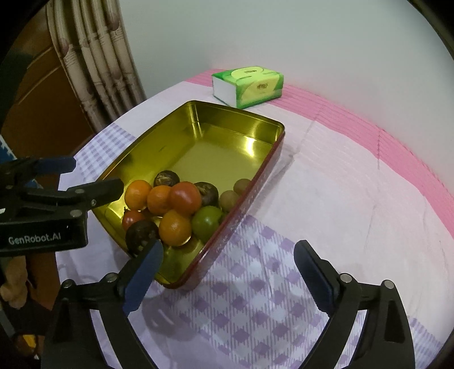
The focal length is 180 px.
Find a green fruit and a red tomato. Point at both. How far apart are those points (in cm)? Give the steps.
Green fruit: at (205, 222), depth ≈ 16.4 cm
Red tomato: at (185, 197), depth ≈ 16.4 cm
Gap across the image ≈ 3.1 cm
Depth gap = 16.4 − 16.4 = 0.0 cm
Straight-line distance = √(gap across the image² + depth gap²) = √(3.1² + 0.0²) = 3.1 cm
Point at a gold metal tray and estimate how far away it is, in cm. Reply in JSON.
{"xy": [215, 144], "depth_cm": 27.0}
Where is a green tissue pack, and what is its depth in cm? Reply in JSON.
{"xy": [243, 87], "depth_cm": 29.0}
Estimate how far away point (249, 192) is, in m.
0.166
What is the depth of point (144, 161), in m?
0.250
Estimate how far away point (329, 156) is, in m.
0.248
